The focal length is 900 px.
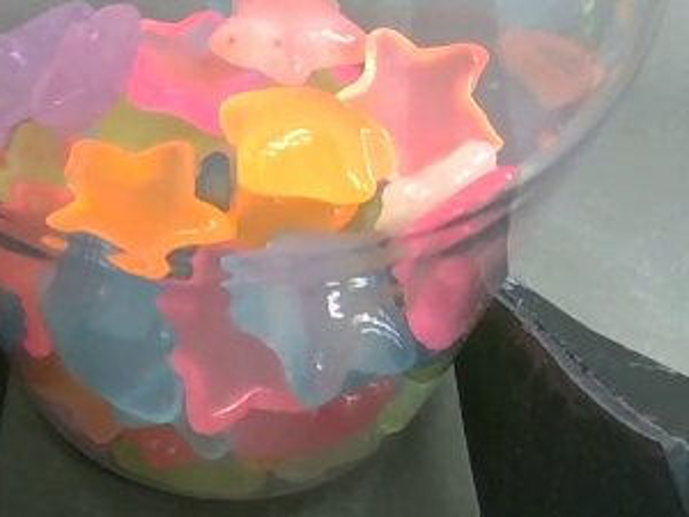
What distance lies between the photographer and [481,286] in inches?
5.46

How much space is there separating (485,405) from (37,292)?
0.219ft

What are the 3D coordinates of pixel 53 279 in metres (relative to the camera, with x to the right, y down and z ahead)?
(-0.032, 0.002, 0.096)

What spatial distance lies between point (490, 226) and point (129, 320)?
0.295 feet

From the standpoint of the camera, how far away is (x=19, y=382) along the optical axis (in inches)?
5.58

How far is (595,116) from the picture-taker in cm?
18.4

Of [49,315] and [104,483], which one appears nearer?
[49,315]

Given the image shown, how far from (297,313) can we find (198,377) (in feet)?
0.04

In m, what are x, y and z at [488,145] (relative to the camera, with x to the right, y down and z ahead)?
(0.027, -0.022, 0.176)

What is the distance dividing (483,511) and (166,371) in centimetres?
6.0

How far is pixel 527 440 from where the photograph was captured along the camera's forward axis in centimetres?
11.5

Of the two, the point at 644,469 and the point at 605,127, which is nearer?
the point at 644,469

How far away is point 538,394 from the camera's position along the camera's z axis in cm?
11.0

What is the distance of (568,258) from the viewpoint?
6.67 inches

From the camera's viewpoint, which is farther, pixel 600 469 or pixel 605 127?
pixel 605 127

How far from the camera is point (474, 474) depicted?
140mm

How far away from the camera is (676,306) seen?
16.9 cm
